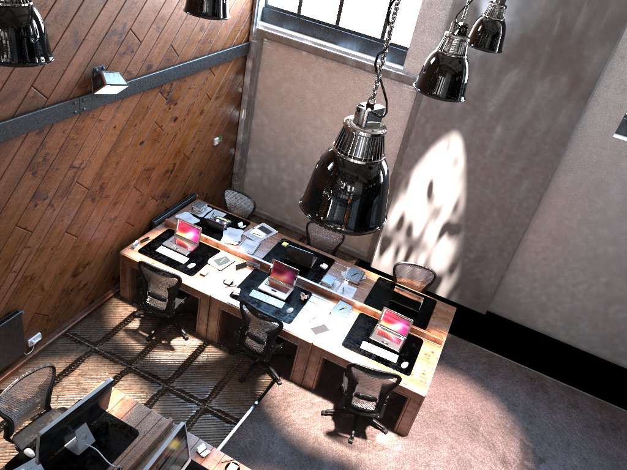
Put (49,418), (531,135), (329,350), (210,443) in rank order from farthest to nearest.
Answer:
(531,135) → (329,350) → (210,443) → (49,418)

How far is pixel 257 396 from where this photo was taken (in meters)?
6.38

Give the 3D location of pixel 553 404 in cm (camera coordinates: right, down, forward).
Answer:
(317, 224, 717)

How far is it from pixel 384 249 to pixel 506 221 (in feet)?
6.16

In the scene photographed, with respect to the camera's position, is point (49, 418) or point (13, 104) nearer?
point (13, 104)

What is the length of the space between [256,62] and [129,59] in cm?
271

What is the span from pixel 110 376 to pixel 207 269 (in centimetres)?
167

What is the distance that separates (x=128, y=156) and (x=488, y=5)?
4.48 meters

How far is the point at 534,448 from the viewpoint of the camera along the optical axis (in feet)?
21.4

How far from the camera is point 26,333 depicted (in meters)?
6.03

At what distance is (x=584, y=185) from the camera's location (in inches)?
282

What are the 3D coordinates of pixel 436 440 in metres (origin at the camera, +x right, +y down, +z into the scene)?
(1.44, 2.40, 6.33)

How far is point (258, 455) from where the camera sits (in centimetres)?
574

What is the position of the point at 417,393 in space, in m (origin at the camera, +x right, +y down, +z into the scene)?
(1.13, 1.73, 5.92)

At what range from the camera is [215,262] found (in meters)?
7.06

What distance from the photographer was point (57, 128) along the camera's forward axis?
17.4ft

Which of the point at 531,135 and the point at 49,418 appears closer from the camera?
the point at 49,418

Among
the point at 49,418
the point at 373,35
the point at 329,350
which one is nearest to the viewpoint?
the point at 49,418

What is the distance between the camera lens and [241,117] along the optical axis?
8.72 meters

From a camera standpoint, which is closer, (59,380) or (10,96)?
(10,96)

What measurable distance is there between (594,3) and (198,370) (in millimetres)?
6126

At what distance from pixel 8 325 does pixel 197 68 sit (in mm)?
3788

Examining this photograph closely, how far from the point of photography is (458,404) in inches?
269
